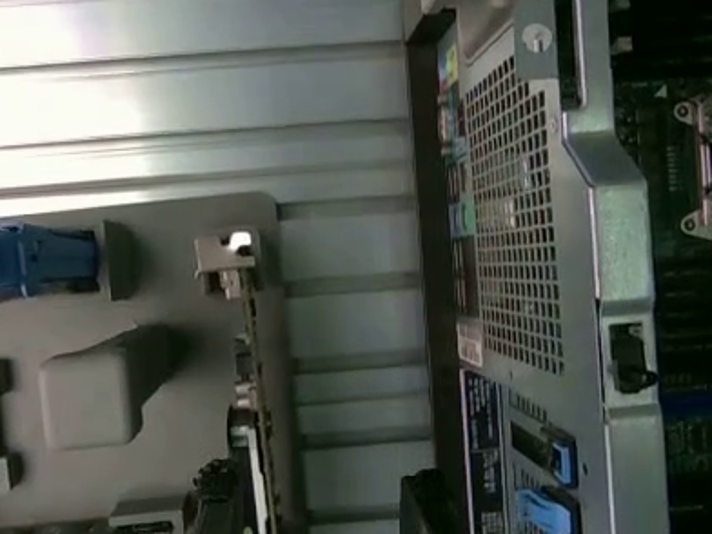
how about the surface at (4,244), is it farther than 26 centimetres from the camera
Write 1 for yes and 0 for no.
0
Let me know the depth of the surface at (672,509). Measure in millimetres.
369 millimetres
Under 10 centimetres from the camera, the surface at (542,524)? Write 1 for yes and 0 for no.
0
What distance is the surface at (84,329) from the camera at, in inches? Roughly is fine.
14 inches
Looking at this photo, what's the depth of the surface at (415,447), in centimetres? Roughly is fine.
37 centimetres
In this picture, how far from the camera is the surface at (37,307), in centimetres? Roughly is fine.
34 centimetres
